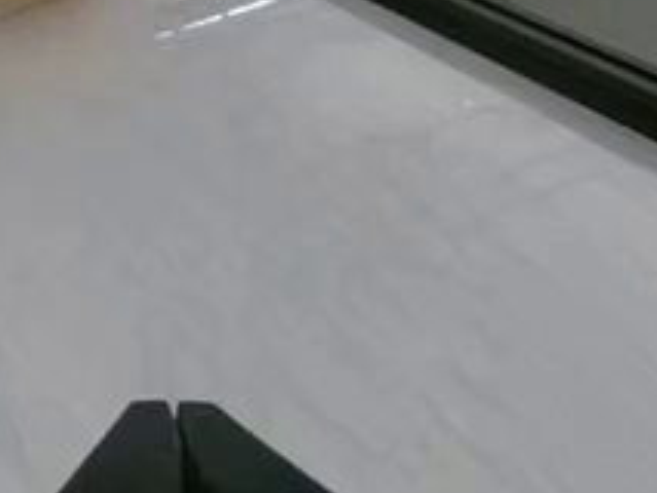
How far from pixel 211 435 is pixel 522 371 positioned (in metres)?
0.241

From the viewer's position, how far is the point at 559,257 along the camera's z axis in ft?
1.226

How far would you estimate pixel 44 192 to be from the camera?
0.395 metres

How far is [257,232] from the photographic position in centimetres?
37.9

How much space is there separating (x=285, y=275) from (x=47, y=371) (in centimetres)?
9.2

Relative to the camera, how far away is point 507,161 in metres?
0.425

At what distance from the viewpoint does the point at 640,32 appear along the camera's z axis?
2.399 metres

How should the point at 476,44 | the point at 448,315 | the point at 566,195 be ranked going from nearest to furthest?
the point at 448,315 < the point at 566,195 < the point at 476,44

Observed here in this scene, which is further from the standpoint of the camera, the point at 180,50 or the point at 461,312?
the point at 180,50

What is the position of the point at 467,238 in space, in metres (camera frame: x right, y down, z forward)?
(0.047, -0.003, 0.380)

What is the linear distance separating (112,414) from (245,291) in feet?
0.239

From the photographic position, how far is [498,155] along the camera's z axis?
1.407ft

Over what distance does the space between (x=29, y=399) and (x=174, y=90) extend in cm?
20.9

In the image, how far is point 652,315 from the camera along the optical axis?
35.1 centimetres

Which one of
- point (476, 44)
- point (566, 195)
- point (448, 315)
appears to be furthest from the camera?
point (476, 44)

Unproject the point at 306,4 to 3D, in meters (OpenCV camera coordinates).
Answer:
(-0.014, -0.130, 0.551)

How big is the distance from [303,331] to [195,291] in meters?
0.042

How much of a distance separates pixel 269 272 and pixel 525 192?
0.358 feet

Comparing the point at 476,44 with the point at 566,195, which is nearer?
the point at 566,195

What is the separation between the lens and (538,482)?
0.952 ft

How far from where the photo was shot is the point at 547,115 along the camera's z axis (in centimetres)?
45.6

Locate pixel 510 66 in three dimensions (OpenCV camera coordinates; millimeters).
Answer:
(79, -82, 490)
